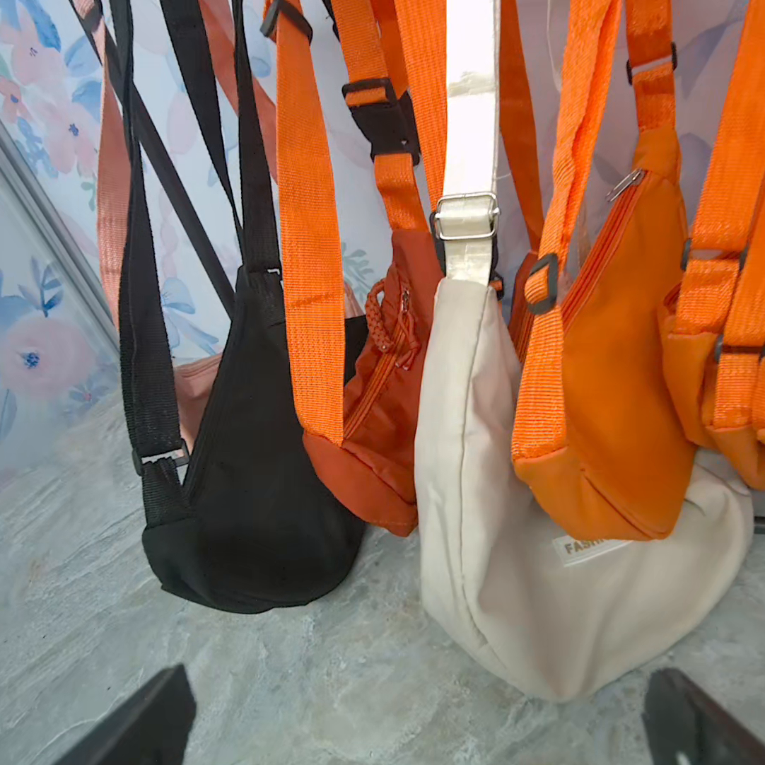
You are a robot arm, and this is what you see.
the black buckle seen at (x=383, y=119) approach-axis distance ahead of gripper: 0.348 m
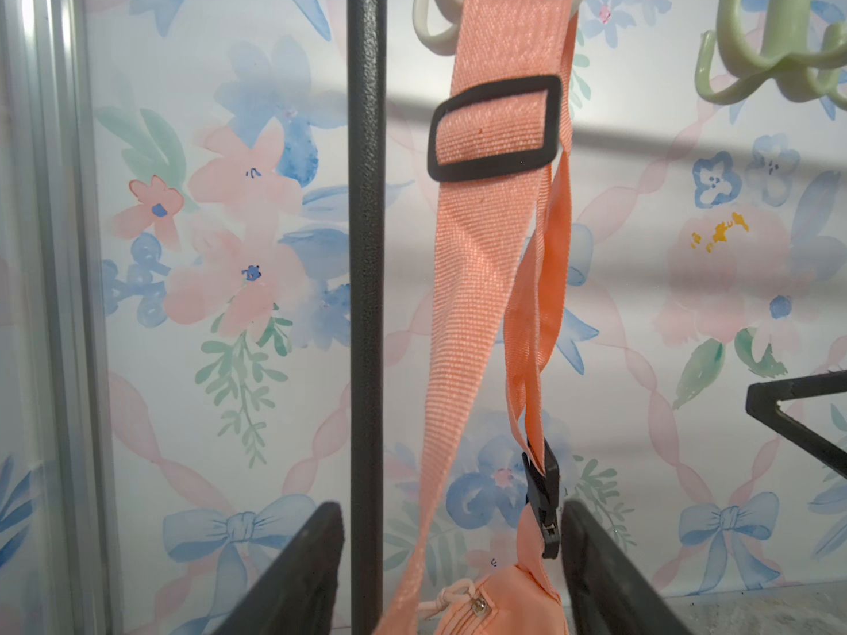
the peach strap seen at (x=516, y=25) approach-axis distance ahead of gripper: 0.083 m
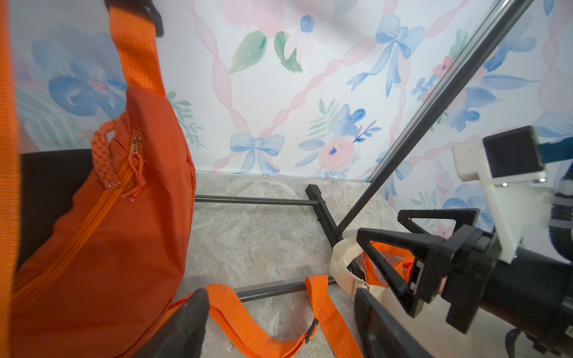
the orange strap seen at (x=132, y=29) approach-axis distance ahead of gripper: 0.135 m
